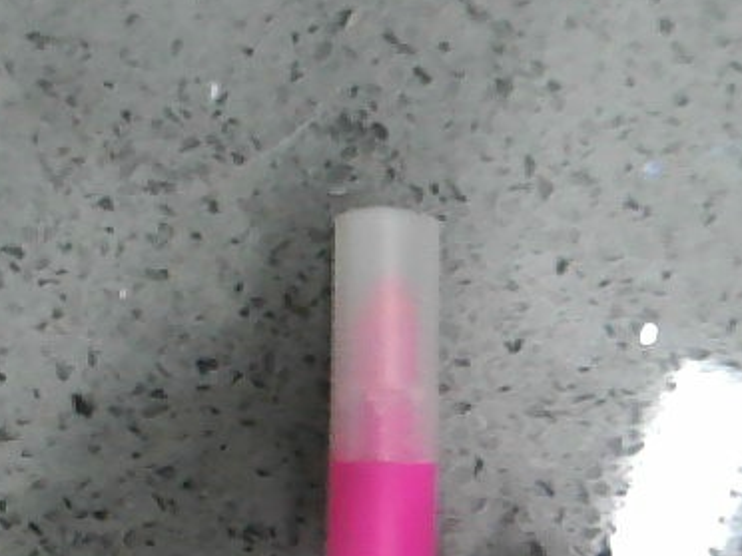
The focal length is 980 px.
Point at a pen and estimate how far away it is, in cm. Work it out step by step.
Pixel: (379, 541)
Edge pixels: (329, 543), (436, 545)
Size in pixels = sqrt((436 - 329)^2 + (545 - 543)^2) = 107 px
Physical size ≈ 1.5 cm
Distance from the camera = focal length * physical size / size in pixels = 980 * 1.5 / 107 = 13.7 cm
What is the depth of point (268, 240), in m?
0.15
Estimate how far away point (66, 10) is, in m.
0.15
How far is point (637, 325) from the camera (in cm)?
14.6
